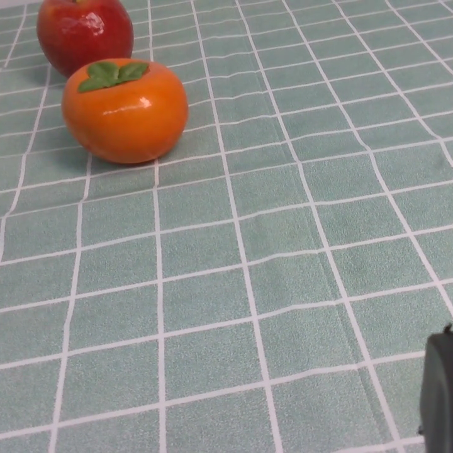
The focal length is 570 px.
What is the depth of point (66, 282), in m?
0.327
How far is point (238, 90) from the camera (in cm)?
47.8
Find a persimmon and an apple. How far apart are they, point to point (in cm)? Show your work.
Persimmon: pixel (124, 110), depth: about 36.5 cm
Apple: pixel (84, 32), depth: about 46.2 cm
Gap across the image: about 10.0 cm
Depth gap = 46.2 - 36.5 = 9.7 cm
Total distance = sqrt(gap across the image^2 + depth gap^2) = sqrt(10.0^2 + 9.7^2) = 13.9 cm
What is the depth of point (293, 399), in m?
0.253
